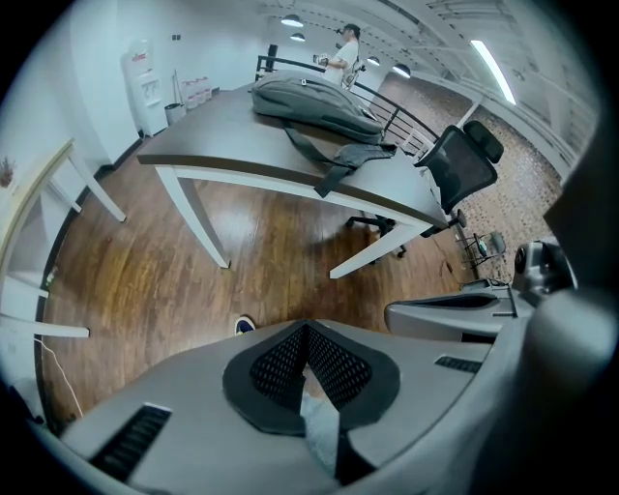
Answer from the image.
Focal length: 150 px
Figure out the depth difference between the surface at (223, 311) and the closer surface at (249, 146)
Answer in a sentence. Compared with the surface at (249, 146), the surface at (223, 311) is farther from the lens by 48.2 centimetres.
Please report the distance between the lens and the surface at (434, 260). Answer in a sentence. In camera coordinates, the surface at (434, 260) has a depth of 144.3 centimetres.
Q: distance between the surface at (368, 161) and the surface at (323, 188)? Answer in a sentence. Between the surface at (368, 161) and the surface at (323, 188), the distance is 19.3 centimetres.
